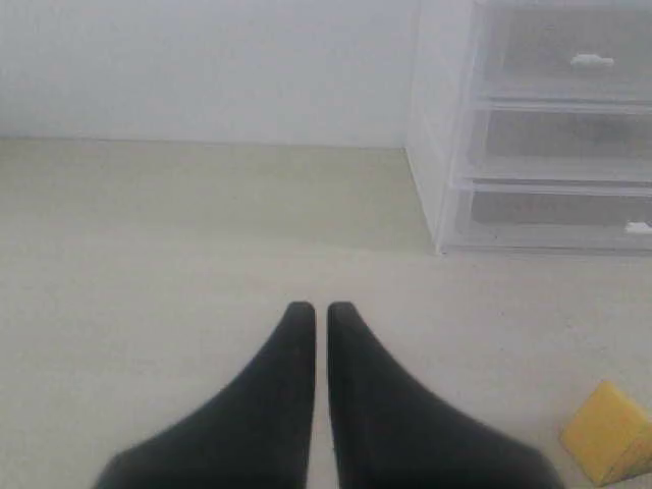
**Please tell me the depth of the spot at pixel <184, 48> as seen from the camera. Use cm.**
61.1 cm

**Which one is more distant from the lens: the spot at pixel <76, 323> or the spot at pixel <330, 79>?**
the spot at pixel <330, 79>

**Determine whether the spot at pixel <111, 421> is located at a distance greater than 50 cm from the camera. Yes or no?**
no

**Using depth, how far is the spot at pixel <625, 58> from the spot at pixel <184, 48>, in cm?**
46.5 cm

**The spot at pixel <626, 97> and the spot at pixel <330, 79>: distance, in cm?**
33.4 cm

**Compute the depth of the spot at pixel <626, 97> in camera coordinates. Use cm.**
39.6 cm

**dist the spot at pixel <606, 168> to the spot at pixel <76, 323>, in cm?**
44.7 cm

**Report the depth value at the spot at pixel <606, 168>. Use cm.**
43.2 cm

